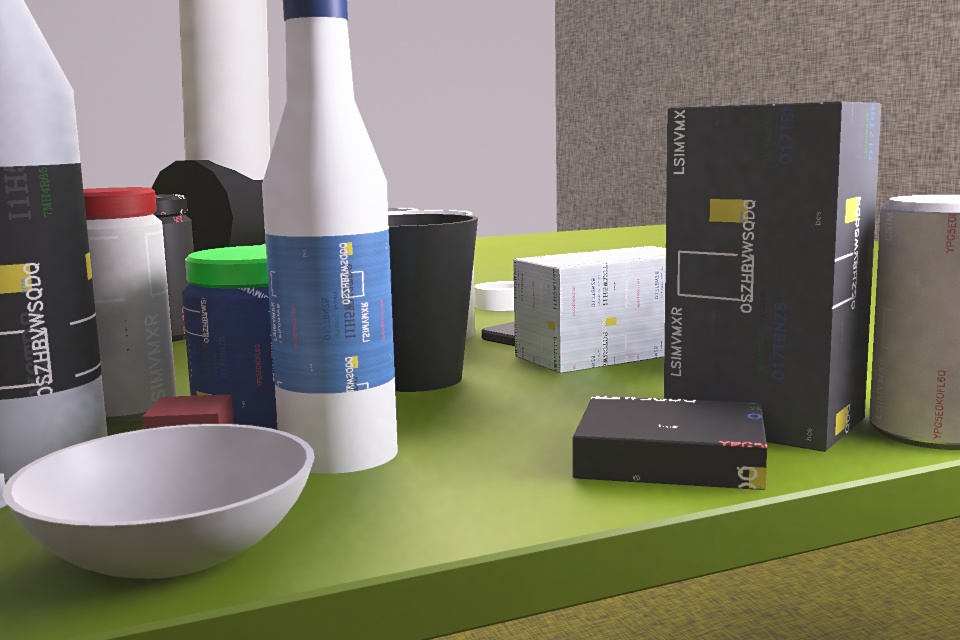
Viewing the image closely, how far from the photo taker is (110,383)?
1.820 feet

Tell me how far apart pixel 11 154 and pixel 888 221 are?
42.3cm

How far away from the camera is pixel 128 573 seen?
1.141 feet

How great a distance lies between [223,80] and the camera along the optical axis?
0.858 meters

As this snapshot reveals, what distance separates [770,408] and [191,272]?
31.2 cm

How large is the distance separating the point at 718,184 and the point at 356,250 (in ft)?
0.611

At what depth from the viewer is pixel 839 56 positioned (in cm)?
396.7

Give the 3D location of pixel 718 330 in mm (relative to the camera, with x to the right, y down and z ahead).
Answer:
(124, 5, 509)

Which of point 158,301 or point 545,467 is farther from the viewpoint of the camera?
point 158,301

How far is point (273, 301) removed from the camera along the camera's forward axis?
471mm

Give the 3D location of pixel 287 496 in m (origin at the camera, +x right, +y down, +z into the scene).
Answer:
(-0.072, 0.066, 0.363)

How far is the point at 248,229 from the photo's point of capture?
34.41 inches

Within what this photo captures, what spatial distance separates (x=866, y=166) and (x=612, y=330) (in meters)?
0.220

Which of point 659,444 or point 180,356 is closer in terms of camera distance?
point 659,444

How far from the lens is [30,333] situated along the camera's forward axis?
1.536 ft

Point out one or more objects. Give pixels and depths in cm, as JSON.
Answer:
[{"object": "bowl", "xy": [159, 490], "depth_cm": 42.4}, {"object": "box", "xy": [590, 308], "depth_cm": 65.8}]

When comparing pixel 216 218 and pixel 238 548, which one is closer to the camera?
pixel 238 548

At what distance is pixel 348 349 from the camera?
46.4 centimetres
